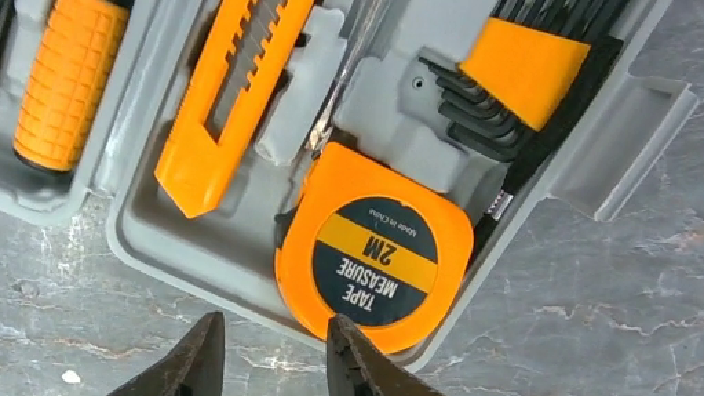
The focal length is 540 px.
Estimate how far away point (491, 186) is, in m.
0.18
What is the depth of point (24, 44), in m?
0.16
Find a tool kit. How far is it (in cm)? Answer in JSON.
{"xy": [321, 120], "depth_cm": 16.8}
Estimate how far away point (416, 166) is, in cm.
17.1
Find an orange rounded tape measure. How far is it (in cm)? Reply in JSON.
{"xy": [374, 251], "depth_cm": 16.5}
